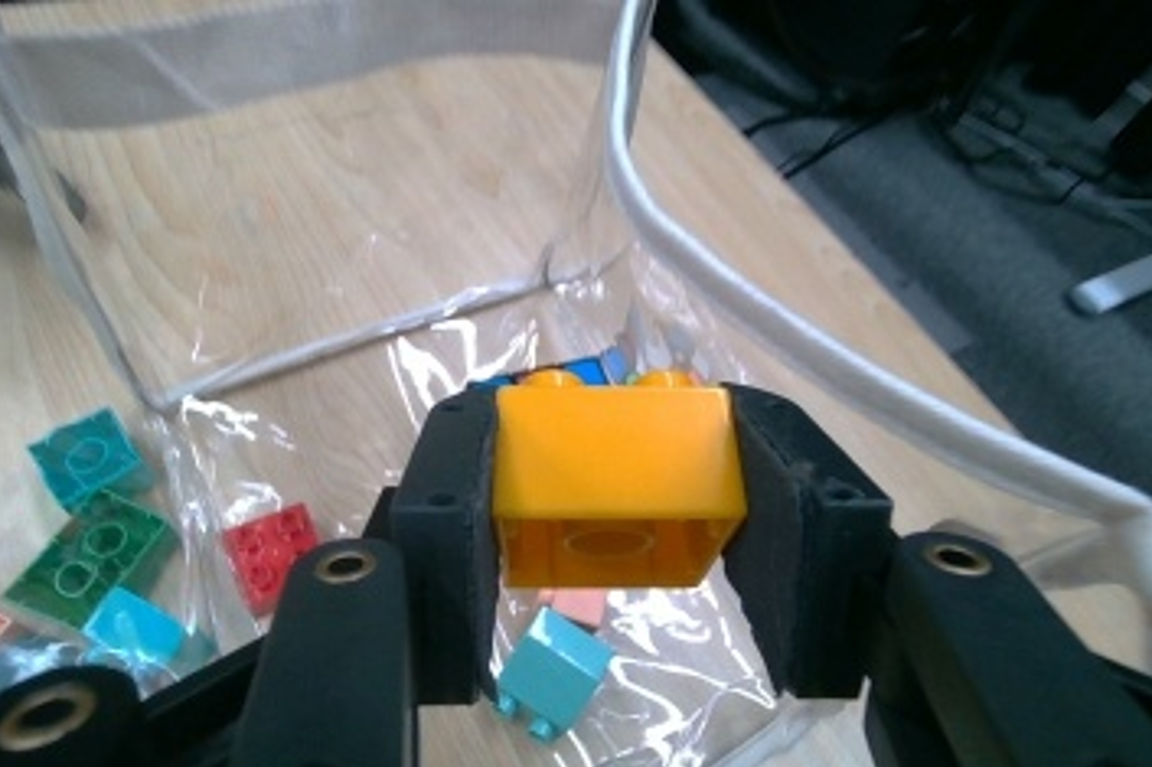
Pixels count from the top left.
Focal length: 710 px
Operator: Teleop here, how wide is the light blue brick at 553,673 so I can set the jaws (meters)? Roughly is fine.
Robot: About 0.03 meters, judging by the image.
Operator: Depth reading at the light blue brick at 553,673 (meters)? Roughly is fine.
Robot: Estimated at 0.25 meters.
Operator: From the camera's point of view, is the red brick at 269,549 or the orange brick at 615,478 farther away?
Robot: The red brick, I'd say.
